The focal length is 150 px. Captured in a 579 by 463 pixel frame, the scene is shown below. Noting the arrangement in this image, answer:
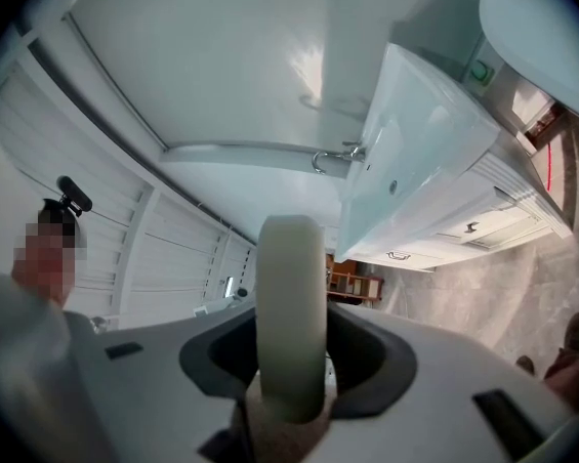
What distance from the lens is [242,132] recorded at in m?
0.958

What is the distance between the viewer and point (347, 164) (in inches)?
38.72

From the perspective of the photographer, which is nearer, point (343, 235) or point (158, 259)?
point (343, 235)

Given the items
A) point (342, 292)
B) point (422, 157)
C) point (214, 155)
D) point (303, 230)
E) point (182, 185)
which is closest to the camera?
point (303, 230)

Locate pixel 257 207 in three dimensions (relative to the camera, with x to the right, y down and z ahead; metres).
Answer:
(-0.394, -0.297, 1.885)

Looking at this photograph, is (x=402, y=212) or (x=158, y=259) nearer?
(x=402, y=212)

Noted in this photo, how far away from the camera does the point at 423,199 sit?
9.82 inches

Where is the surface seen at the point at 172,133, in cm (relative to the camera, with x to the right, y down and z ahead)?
(-103.1, -84.8, 103.8)

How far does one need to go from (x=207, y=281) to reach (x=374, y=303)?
3185 mm

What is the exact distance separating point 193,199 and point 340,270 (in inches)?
98.76

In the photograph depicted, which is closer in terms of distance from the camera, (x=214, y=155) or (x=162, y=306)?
(x=214, y=155)

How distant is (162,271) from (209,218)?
3.743 ft

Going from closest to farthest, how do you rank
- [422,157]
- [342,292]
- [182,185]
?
[422,157]
[182,185]
[342,292]

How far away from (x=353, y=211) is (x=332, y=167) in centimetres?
34.0

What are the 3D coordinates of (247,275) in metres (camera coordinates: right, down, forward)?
(-1.404, 1.457, 5.014)

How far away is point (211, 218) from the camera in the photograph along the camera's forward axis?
2585mm

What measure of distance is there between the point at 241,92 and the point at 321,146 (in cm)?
58.8

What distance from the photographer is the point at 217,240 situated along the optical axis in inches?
126.94

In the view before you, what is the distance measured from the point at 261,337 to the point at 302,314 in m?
0.027

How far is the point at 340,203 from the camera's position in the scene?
4.255ft

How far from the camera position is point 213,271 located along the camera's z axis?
321.4 cm

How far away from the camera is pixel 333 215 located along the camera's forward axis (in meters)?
1.592

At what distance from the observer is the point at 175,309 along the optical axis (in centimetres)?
219.8
